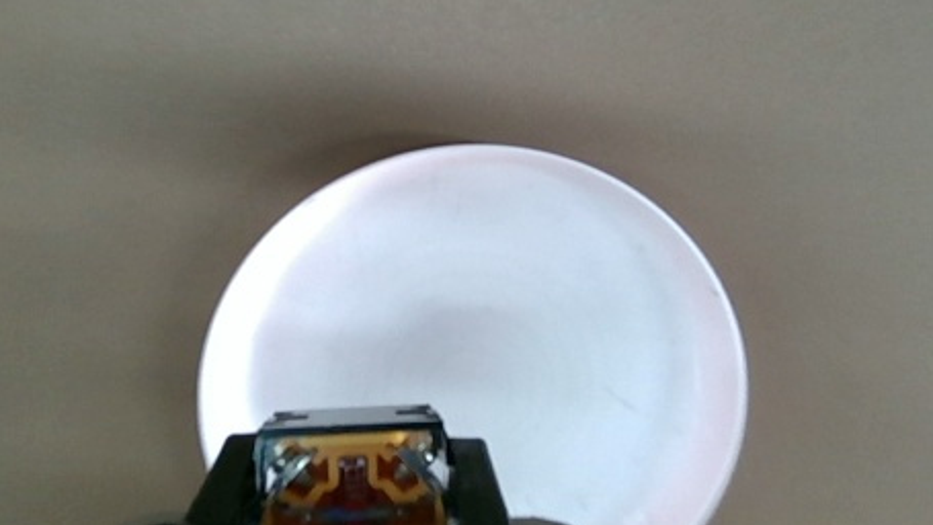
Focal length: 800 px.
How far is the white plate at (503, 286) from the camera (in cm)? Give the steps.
Actual span: about 18.0 cm
Edges: (242, 265), (745, 409)
Apparent span = sqrt((745 - 242)^2 + (409 - 265)^2) = 523 px
Depth = focal length * actual span / apparent span = 800 * 18.0 / 523 = 27.5 cm
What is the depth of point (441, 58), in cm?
26.3
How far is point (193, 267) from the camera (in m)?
0.28
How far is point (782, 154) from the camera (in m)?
0.27
